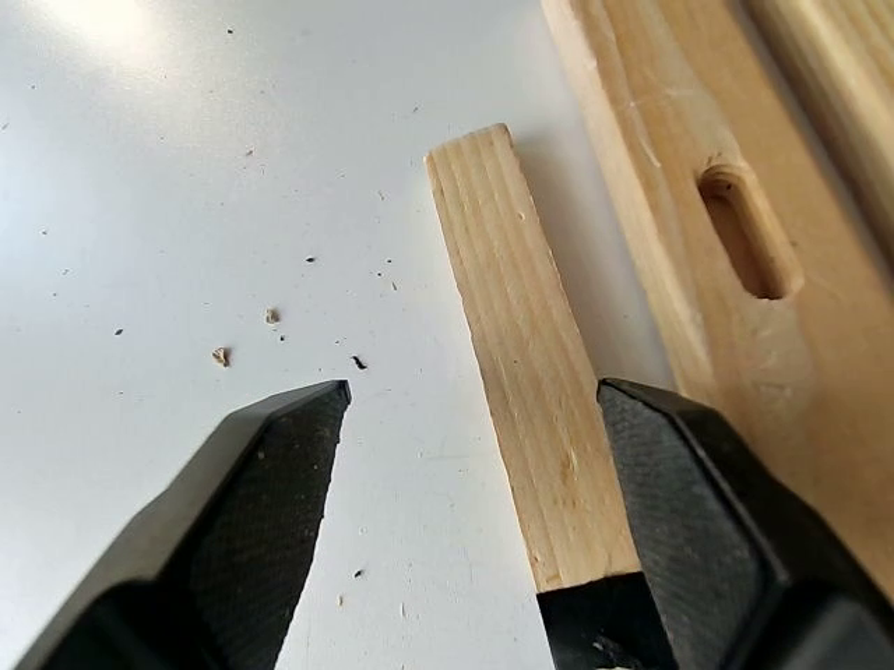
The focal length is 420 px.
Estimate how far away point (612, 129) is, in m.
0.11
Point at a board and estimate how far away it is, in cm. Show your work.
Position in the image: (538, 377)
Edge pixels: (473, 133), (591, 580)
Size in the image = √((591 − 473)² + (580 − 133)²) = 462 px
Actual size ≈ 12.3 cm
Distance from the camera = focal length × actual size ÷ size in the image = 420 × 12.3 ÷ 462 = 11.2 cm
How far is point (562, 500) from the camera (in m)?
0.10
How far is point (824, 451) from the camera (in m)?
0.08
